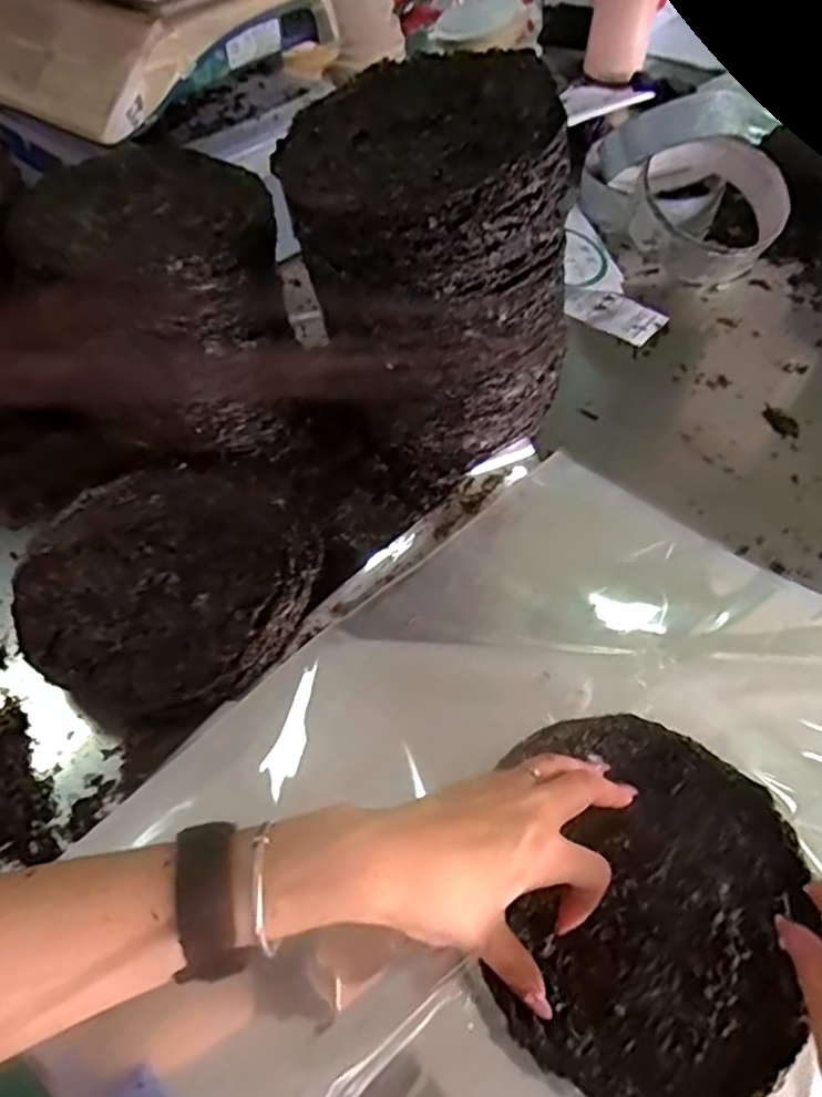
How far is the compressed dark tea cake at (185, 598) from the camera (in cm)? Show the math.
Opposite edges: (13, 575), (319, 573)
True size ≈ 24.1 cm
Size in pixels = √((319 - 13)² + (575 - 573)²) = 306 px
Focal length ≈ 710 px
Depth = focal length × true size / size in pixels = 710 × 24.1 / 306 = 55.9 cm
